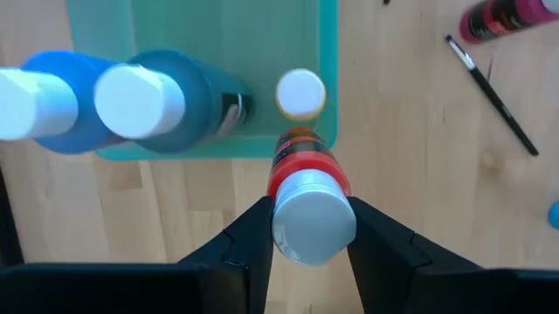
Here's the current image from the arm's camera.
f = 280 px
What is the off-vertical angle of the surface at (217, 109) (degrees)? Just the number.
7
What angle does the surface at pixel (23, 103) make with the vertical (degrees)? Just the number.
78
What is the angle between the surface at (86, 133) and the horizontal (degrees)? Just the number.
29
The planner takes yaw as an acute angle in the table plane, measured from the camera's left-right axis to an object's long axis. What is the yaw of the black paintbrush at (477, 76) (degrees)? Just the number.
50
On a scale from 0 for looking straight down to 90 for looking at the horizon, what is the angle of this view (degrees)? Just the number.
11
